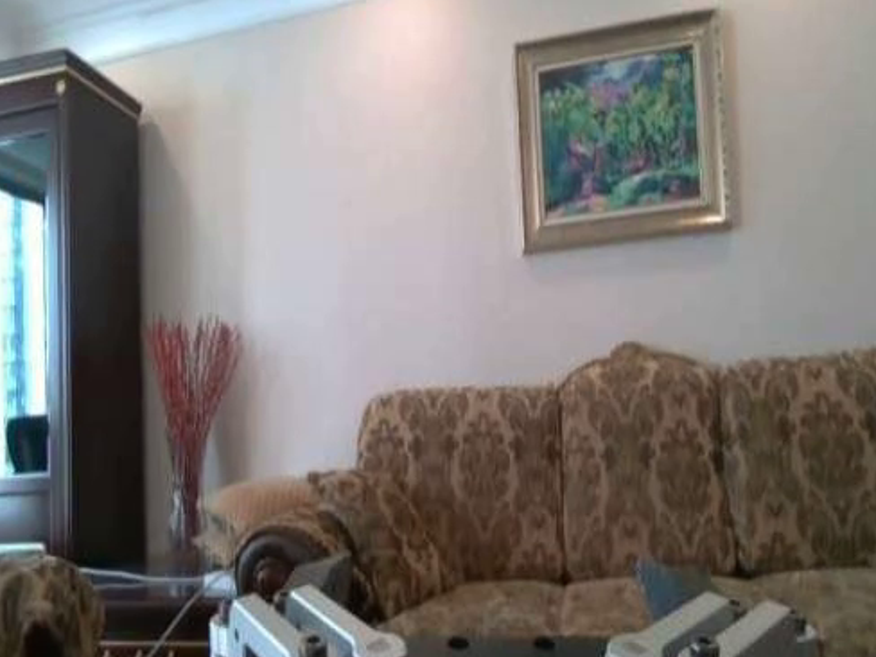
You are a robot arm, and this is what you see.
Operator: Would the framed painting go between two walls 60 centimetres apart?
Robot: No
